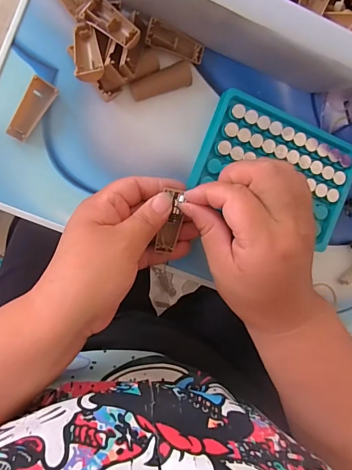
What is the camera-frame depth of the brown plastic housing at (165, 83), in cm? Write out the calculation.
Opposite edges: (130, 90), (192, 71)
Physical size across the line of sight ≈ 5.3 cm
Size in the image = √((192 - 130)² + (90 - 71)²) = 65 px
Focal length ≈ 370 px
Depth = focal length × physical size / size in the image = 370 × 5.3 / 65 = 30.2 cm
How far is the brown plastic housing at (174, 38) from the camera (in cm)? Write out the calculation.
Opposite edges: (146, 30), (203, 53)
Physical size across the line of sight ≈ 4.9 cm
Size in the image = √((203 - 146)² + (53 - 30)²) = 61 px
Depth = focal length × physical size / size in the image = 370 × 4.9 / 61 = 29.7 cm
